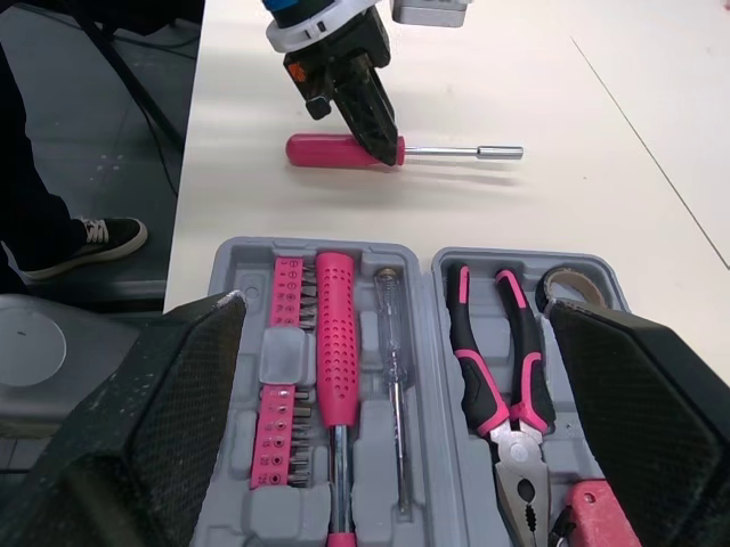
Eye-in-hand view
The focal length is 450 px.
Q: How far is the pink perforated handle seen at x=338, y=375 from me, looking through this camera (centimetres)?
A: 22.5 cm
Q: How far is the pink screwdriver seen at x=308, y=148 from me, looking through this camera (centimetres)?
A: 32.4 cm
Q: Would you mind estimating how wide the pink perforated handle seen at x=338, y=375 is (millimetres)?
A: 20 mm
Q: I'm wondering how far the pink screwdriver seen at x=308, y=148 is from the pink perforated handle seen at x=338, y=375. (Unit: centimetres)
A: 17.6 cm
